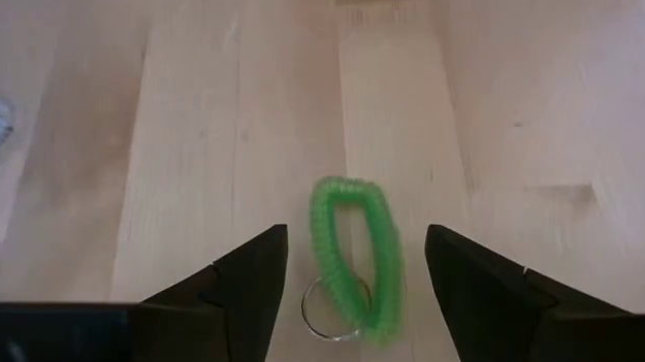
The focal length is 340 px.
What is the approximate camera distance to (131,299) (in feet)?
0.447

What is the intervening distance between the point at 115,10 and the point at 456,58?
7.25 inches

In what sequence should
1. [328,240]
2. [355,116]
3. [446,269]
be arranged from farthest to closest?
[355,116] > [328,240] > [446,269]

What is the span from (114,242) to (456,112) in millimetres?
163

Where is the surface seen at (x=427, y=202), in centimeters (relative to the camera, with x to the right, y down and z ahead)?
(4.5, 0.9, 14.1)

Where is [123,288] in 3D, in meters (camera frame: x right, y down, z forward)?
(-0.082, 0.044, 0.138)

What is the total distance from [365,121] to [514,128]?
66 mm

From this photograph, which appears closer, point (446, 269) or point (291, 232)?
point (446, 269)

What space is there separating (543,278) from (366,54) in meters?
0.130

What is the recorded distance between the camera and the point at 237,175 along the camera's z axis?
0.496ft

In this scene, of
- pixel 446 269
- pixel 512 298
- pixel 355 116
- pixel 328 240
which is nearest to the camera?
pixel 512 298

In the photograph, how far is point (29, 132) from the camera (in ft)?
0.540

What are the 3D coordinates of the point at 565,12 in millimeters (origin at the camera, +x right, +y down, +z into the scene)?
(120, -83, 162)

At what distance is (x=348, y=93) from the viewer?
0.160 m

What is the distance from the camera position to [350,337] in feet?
0.404

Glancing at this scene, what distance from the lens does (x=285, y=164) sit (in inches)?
5.94

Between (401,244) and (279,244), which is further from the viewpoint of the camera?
(401,244)

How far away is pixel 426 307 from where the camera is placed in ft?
0.414

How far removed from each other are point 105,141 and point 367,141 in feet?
0.411

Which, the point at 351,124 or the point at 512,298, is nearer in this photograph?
the point at 512,298

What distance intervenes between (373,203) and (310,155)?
0.037 meters

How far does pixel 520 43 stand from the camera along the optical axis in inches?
6.28

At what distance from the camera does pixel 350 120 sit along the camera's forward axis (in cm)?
15.6
